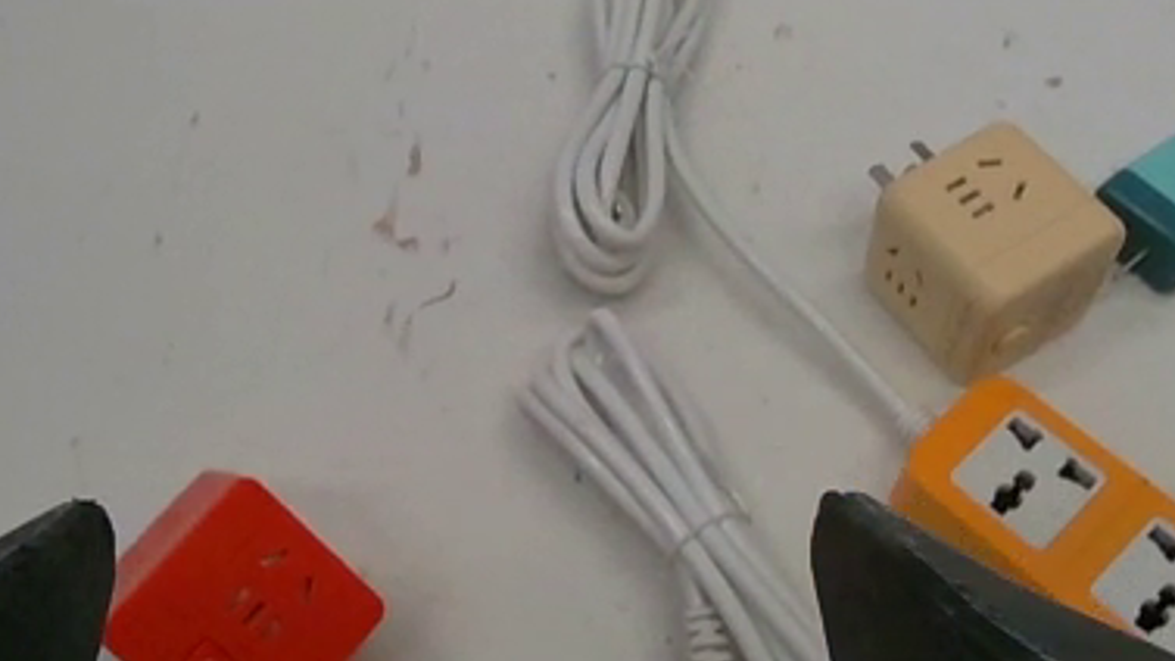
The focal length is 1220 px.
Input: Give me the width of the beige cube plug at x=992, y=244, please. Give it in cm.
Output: about 7.0 centimeters
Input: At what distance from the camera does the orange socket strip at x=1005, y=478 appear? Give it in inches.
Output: about 14.2 inches
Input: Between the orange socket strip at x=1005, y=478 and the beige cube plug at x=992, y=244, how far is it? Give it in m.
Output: about 0.072 meters
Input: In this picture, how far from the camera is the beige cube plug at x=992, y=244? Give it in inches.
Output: about 14.8 inches
